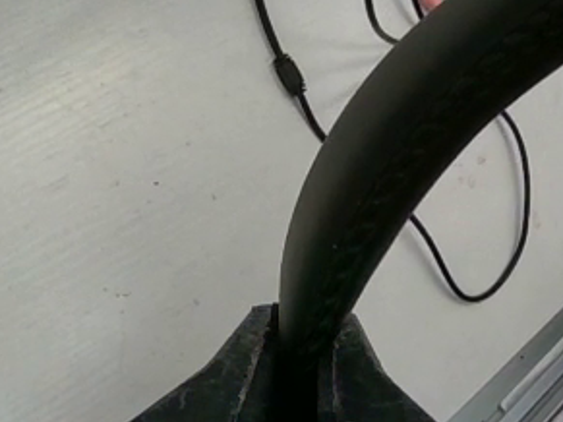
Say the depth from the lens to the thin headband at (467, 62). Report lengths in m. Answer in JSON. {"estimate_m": 0.095}
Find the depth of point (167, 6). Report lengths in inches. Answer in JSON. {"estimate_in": 14.0}
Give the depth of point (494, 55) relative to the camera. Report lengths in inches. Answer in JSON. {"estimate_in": 3.7}
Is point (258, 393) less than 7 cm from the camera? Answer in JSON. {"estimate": false}
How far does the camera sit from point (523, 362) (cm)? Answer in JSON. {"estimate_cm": 43.1}
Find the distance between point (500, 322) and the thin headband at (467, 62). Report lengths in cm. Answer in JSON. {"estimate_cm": 35.5}
